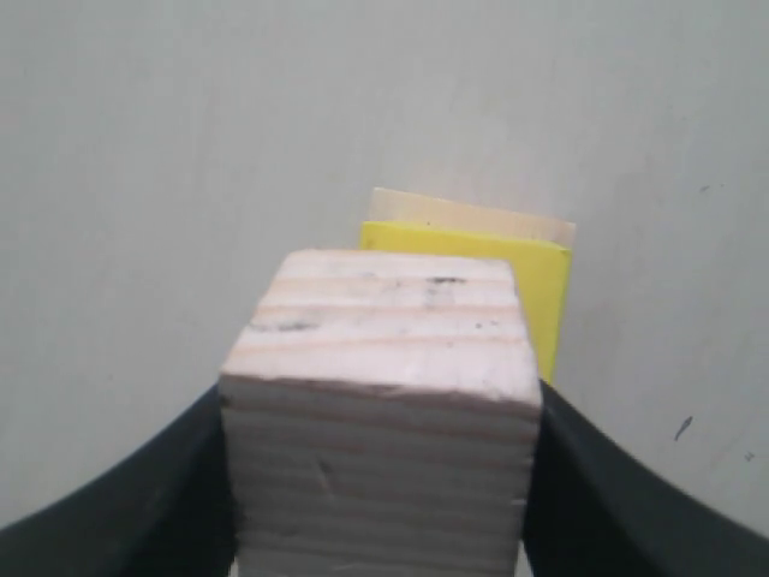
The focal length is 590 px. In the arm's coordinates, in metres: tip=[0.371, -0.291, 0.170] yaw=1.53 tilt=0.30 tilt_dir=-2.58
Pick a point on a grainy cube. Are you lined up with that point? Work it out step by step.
Grainy cube: at (385, 410)
Going straight down, the gripper lands at: (390, 419)
Offset right in the picture ≈ 0.004 m
Offset up in the picture ≈ 0.015 m
Picture right, in the arm's axes = (cos(yaw), sin(yaw)) = (cos(1.53), sin(1.53)) = (0.041, 0.999)
Picture up, in the arm's axes = (-sin(yaw), cos(yaw)) = (-0.999, 0.041)
Move = offset right × picture right + offset up × picture up = 0.004 × (0.041, 0.999) + 0.015 × (-0.999, 0.041) = (-0.015, 0.005) m
New position = tip + move = (0.371, -0.291) + (-0.015, 0.005) = (0.356, -0.286) m
Length of the move = √((-0.015)² + 0.005²) = 0.016 m
Lined up (within 0.02 m)? 0.016 < 0.02, so yes
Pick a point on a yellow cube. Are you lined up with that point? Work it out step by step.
Yellow cube: at (535, 283)
Going straight down, the gripper lands at: (390, 419)
Offset right in the picture ≈ 0.032 m
Offset up in the picture ≈ 0.020 m
Picture right, in the arm's axes = (cos(yaw), sin(yaw)) = (cos(1.53), sin(1.53)) = (0.041, 0.999)
Picture up, in the arm's axes = (-sin(yaw), cos(yaw)) = (-0.999, 0.041)
Move = offset right × picture right + offset up × picture up = 0.032 × (0.041, 0.999) + 0.020 × (-0.999, 0.041) = (-0.019, 0.033) m
New position = tip + move = (0.371, -0.291) + (-0.019, 0.033) = (0.352, -0.258) m
Length of the move = √((-0.019)² + 0.033²) = 0.038 m
Lined up (within 0.02 m)? 0.038 ≥ 0.02, so no
